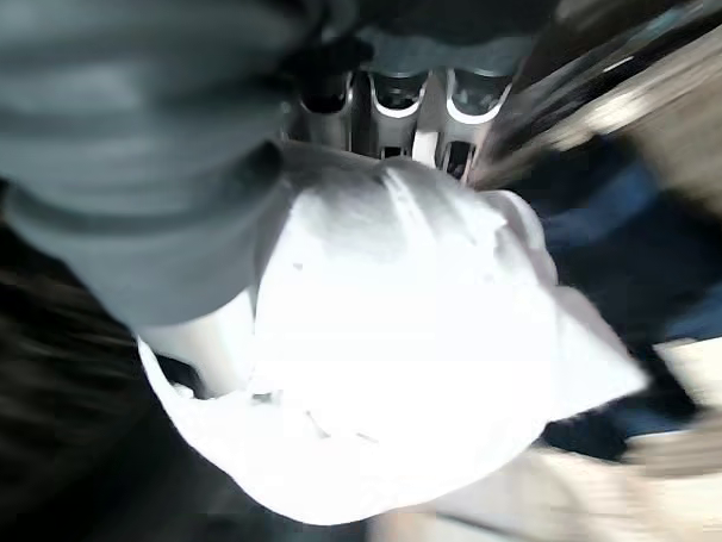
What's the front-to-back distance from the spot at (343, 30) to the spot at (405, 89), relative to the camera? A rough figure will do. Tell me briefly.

Just about 0.04 m.

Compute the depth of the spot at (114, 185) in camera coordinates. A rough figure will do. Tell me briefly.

0.06 m, roughly.

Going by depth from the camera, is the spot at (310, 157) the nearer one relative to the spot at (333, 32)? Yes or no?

no

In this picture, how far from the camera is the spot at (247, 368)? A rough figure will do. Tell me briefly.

Estimated at 0.08 m.

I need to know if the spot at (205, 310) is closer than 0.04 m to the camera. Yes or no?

no

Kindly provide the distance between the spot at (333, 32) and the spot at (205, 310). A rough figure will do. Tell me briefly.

Close to 0.06 m.

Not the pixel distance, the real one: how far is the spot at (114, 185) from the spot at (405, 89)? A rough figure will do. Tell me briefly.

About 0.09 m apart.

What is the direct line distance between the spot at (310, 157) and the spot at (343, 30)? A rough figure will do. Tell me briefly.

Around 0.03 m.

